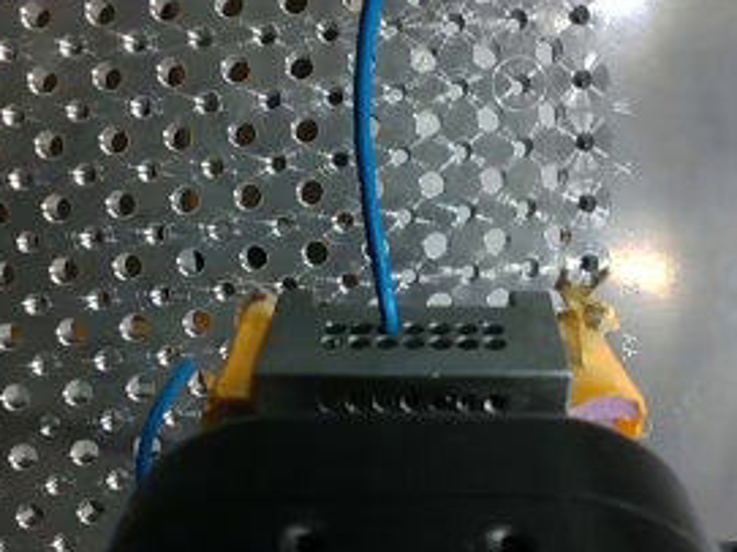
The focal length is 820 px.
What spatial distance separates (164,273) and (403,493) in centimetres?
21.0

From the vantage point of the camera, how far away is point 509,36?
10.70 inches

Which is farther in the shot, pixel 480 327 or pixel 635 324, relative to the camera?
pixel 635 324

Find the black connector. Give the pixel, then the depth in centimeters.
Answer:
(401, 352), 10.9 centimeters

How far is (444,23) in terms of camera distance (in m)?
0.27

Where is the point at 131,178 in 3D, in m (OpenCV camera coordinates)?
(-0.076, -0.032, 0.271)

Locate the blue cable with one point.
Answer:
(365, 153)

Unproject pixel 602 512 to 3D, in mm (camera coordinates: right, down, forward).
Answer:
(22, 22, 75)

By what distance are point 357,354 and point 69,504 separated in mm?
220

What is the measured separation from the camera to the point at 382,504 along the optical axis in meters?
0.08

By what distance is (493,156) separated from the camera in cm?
28.1

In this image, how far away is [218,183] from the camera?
0.27 metres

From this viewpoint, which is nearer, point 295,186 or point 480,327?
point 480,327

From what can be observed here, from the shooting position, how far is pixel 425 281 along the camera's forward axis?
0.935 feet

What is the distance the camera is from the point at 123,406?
0.930 ft

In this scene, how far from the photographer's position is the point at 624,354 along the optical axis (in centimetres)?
28.6

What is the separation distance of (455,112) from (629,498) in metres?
0.21

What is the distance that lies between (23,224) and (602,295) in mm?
195
